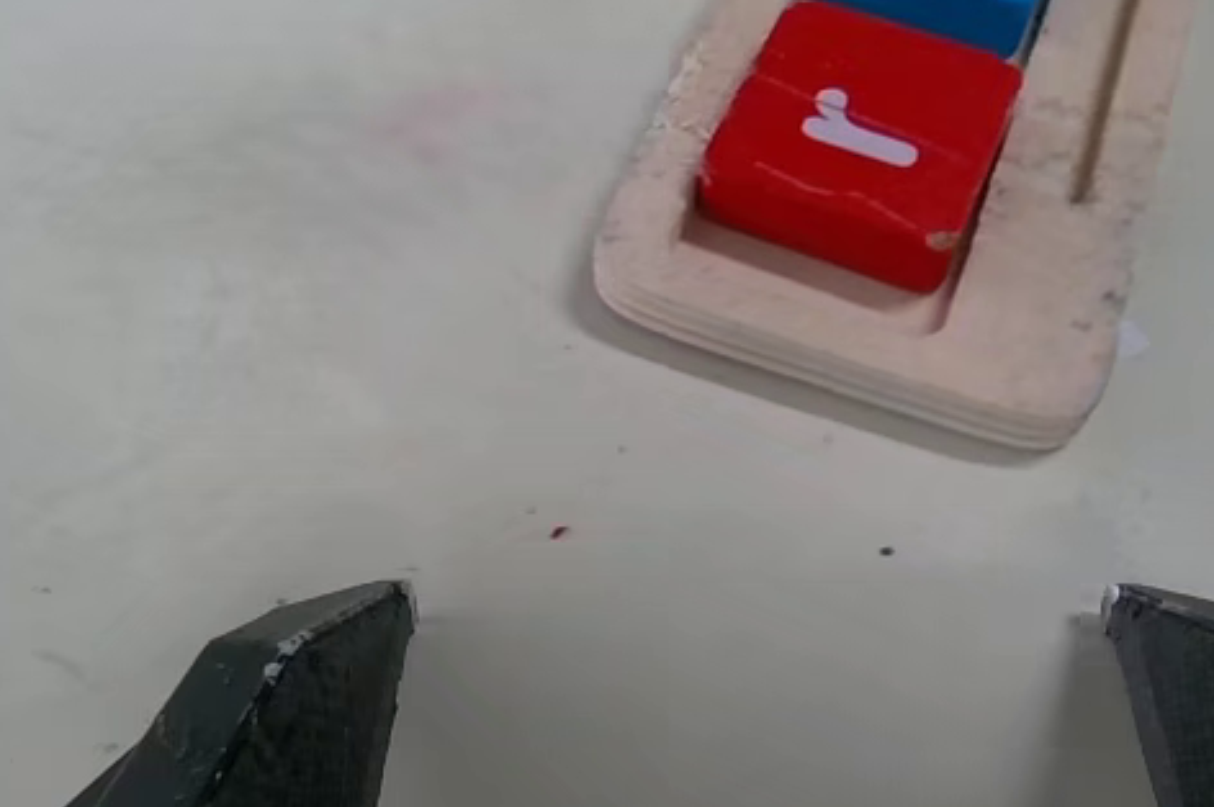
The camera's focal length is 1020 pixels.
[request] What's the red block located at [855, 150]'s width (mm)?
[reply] 31 millimeters
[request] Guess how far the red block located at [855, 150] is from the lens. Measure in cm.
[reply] 11.6 centimeters
